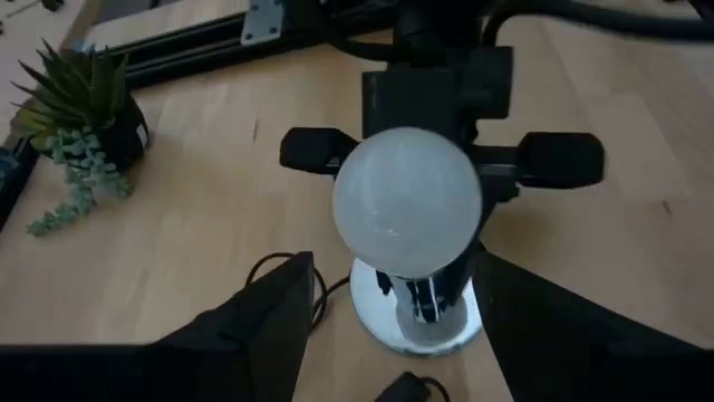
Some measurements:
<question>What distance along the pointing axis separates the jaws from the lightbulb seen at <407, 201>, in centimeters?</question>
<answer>2.5 centimeters</answer>
